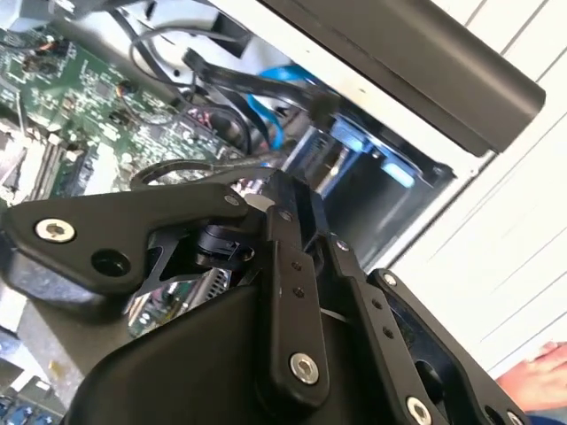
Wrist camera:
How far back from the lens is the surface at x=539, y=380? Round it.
Roughly 51 centimetres
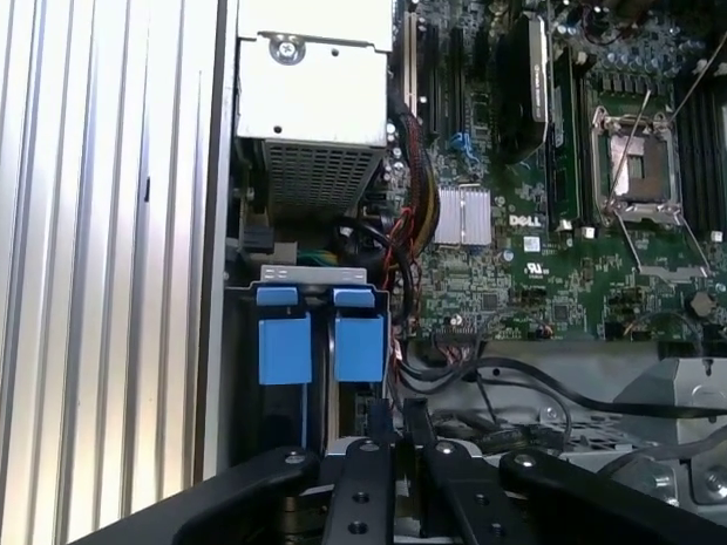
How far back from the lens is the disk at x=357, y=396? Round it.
Roughly 19 centimetres
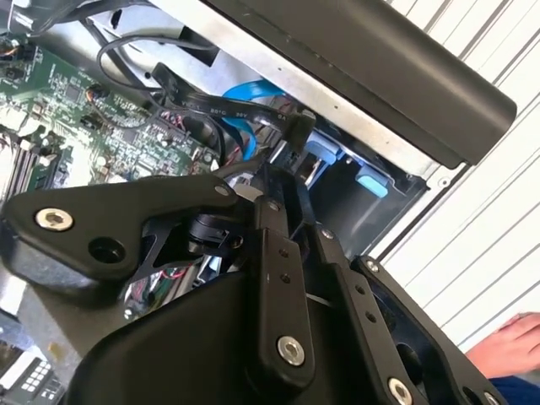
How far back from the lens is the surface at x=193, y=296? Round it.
Roughly 8 centimetres
